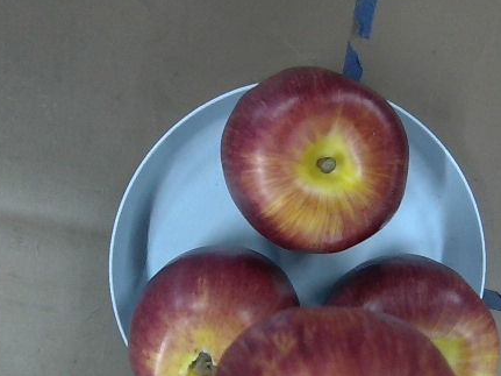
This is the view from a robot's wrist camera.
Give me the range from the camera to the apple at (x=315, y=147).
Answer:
20.5cm
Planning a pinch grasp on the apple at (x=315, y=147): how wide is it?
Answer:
7.5cm
